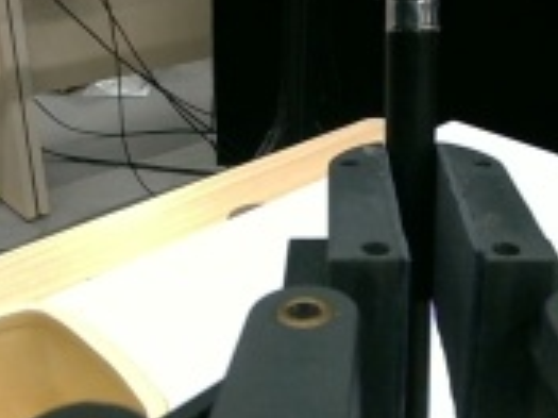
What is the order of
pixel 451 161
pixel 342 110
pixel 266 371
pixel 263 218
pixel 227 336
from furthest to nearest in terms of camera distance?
pixel 342 110 > pixel 263 218 > pixel 227 336 > pixel 451 161 > pixel 266 371

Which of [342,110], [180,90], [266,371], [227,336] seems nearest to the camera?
[266,371]

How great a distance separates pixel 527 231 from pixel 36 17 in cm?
172.1

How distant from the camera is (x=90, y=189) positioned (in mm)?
1964

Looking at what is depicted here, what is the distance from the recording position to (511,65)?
1.237 m

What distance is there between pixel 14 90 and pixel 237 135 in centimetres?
53.1

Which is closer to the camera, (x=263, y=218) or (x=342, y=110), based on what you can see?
(x=263, y=218)

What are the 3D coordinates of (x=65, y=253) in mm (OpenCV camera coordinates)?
(-149, 30, 512)

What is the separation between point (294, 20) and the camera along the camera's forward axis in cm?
147.1

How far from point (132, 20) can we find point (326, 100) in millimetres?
569

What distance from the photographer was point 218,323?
40.6 centimetres

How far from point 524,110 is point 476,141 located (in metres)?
0.683

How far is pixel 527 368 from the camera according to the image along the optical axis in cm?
7.9

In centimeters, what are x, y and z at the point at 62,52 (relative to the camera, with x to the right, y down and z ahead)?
(-51.8, -38.0, 171.2)

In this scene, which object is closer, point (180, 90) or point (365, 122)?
point (365, 122)

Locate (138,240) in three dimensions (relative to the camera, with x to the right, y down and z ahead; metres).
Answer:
(-0.101, 0.023, 0.528)

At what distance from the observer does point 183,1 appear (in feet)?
5.982

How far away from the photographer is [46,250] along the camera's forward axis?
0.519 meters

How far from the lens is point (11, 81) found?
166.6cm

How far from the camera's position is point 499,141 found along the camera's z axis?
0.637 metres

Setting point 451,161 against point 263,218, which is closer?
point 451,161

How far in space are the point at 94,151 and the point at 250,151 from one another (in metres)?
0.680

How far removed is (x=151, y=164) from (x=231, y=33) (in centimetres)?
67.1
